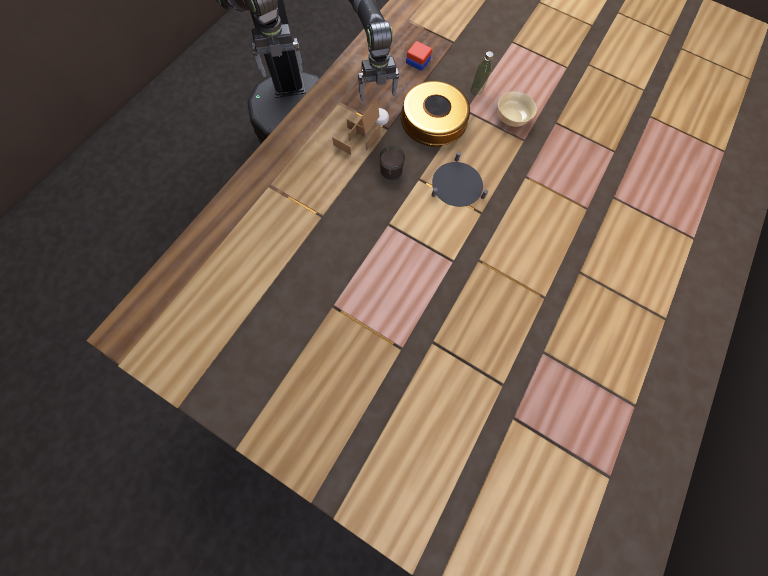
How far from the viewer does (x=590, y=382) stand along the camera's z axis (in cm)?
102.2

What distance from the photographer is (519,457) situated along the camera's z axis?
953mm

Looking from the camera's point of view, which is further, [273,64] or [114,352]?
[273,64]

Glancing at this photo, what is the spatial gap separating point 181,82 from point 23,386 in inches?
80.11

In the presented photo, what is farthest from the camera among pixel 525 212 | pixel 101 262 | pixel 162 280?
pixel 101 262

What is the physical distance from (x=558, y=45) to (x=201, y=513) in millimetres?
2664

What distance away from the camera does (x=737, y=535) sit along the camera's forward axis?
1243mm

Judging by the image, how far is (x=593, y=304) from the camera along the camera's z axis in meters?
1.096

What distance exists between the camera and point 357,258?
3.668 ft

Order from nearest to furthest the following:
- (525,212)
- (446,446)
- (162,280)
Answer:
(446,446) < (162,280) < (525,212)

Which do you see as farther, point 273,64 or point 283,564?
point 273,64

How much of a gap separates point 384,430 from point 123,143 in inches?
94.56

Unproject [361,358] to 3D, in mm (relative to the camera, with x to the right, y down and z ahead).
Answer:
(-70, 220, 1016)

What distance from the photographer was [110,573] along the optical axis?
1441mm

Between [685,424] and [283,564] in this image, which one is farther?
[283,564]

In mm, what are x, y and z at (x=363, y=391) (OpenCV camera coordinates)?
(-62, 314, 989)

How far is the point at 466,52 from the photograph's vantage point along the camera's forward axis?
1.408 m

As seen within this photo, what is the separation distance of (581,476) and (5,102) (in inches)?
118.29

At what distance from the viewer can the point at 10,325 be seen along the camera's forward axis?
1726 millimetres

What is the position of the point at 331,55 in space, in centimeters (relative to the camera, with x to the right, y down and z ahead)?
(-37.8, -167.4, 234.6)

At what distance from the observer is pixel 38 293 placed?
70.07 inches

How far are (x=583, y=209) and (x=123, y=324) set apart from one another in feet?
5.282

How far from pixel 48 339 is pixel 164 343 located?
1.300 metres
